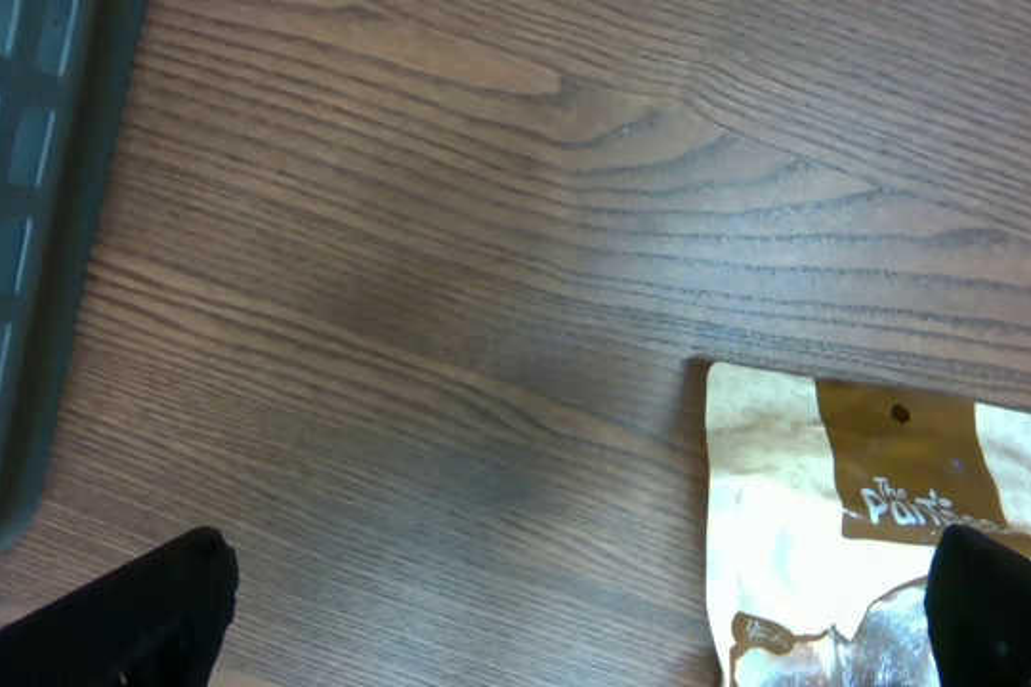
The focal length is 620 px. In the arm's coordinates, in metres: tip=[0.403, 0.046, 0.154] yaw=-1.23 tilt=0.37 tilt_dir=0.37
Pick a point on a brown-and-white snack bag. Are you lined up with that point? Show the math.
Brown-and-white snack bag: pixel (856, 466)
Where the gripper would land: (566, 391)
Error right in the picture ~ 0.113 m
Error up in the picture ~ -0.025 m
Picture right, in the arm's axes = (cos(yaw), sin(yaw)) = (cos(-1.23), sin(-1.23)) = (0.334, -0.942)
Picture up, in the arm's axes = (-sin(yaw), cos(yaw)) = (0.942, 0.334)
Move = error right * picture right + error up * picture up = 0.113 * (0.334, -0.942) + (-0.025) * (0.942, 0.334) = (0.014, -0.115) m
New position = tip + move = (0.403, 0.046) + (0.014, -0.115) = (0.417, -0.069) m
Distance to move = sqrt(0.014**2 + (-0.115)**2) = 0.116 m
Lined up (within 0.02 m)? 0.116 >= 0.02, so no
